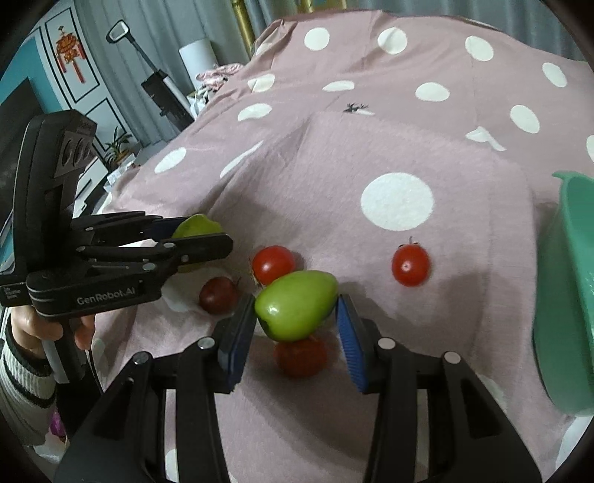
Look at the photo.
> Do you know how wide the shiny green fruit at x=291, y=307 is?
Approx. 3.0 centimeters.
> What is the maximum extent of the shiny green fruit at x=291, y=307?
Approx. 4.4 centimeters.
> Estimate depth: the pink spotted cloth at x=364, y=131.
Approx. 23.5 centimeters.
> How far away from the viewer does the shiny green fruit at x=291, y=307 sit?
Approx. 10.1 centimeters.
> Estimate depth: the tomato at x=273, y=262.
Approx. 15.5 centimeters.
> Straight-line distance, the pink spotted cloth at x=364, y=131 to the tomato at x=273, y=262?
Approx. 18.8 centimeters.
